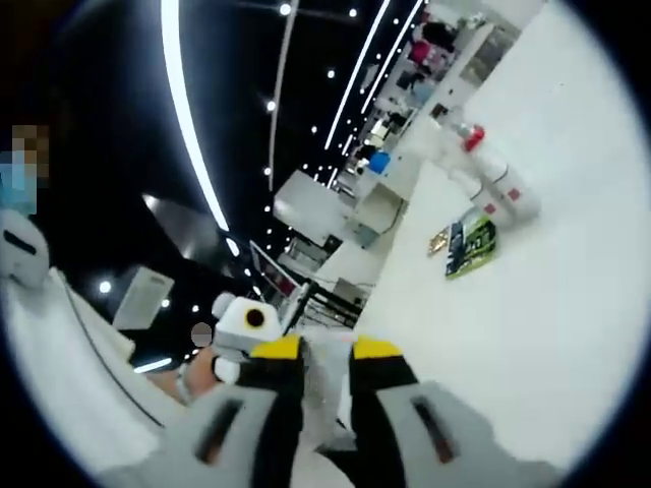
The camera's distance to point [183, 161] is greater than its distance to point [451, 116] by 1.9m.
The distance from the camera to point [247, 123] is 2.7m.
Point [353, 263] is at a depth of 2.2m.
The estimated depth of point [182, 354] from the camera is 3.9m.
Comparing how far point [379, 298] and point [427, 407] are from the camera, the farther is point [379, 298].
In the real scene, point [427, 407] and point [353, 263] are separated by 2.1m, point to point.
